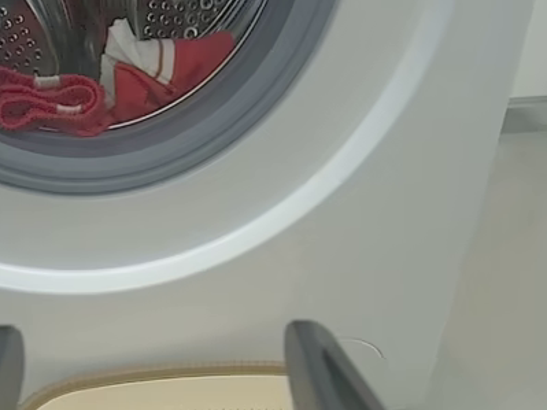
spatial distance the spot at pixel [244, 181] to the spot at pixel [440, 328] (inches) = 8.7
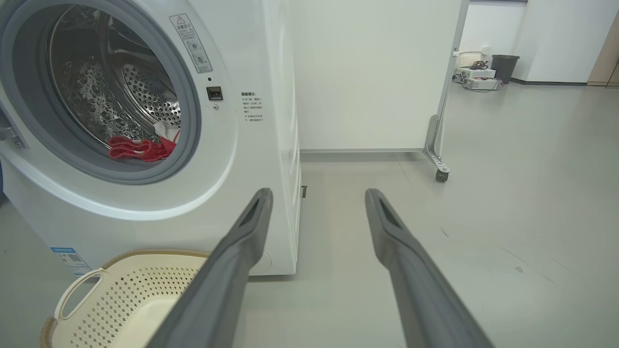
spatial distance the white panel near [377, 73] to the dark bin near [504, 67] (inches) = 91.7
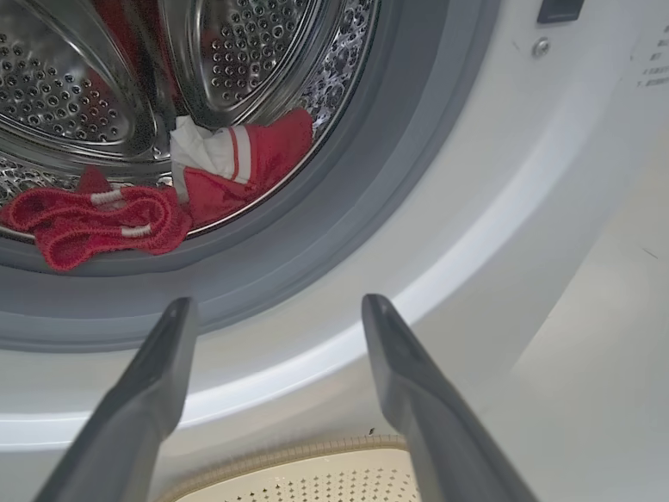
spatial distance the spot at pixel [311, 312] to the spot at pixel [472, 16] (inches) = 6.8
